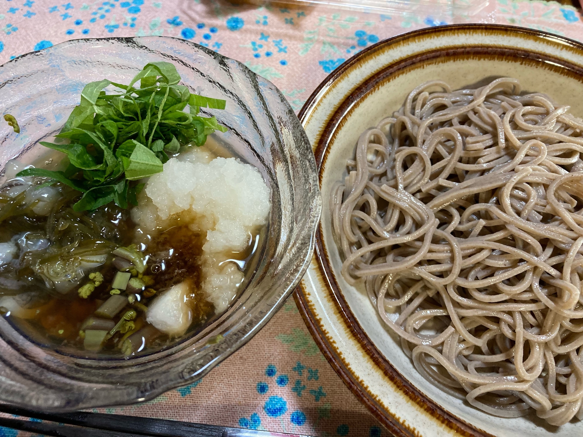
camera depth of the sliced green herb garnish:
0.164 m
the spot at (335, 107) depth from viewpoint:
0.203 m
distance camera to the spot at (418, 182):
0.219 m
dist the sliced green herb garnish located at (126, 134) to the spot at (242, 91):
0.049 m
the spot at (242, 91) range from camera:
0.173 m
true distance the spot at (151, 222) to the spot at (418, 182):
0.134 m
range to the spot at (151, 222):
0.168 m
